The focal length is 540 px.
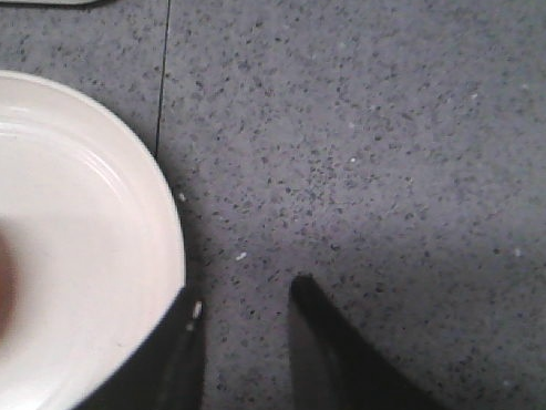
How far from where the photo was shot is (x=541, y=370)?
234mm

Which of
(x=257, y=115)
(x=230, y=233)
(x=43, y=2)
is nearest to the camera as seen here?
(x=230, y=233)

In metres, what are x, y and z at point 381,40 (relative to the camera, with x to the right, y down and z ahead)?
(0.058, -0.088, 0.291)

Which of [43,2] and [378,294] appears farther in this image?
[43,2]

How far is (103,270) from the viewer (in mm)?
240

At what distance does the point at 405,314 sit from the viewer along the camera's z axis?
240 millimetres

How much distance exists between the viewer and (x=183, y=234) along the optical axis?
0.250 m

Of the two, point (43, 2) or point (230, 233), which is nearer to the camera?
point (230, 233)

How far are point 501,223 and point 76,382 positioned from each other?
0.644 feet

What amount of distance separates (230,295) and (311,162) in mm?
74

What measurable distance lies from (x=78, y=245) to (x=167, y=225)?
0.158 ft

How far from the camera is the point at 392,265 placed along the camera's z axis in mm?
248

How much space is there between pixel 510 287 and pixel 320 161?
0.324 feet

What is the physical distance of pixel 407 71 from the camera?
28.4 cm

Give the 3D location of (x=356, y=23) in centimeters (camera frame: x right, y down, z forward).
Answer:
(4.5, -9.8, 29.4)

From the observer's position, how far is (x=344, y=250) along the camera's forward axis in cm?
24.9

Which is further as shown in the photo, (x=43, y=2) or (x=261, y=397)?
(x=43, y=2)

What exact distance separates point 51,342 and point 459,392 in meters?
0.168

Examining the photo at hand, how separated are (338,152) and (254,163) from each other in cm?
4.1

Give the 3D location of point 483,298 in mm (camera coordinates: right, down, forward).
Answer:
(90, 40, 244)

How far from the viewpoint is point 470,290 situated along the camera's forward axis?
9.64 inches

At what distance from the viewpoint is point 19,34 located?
11.22 inches

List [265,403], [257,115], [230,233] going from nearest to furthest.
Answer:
[265,403]
[230,233]
[257,115]
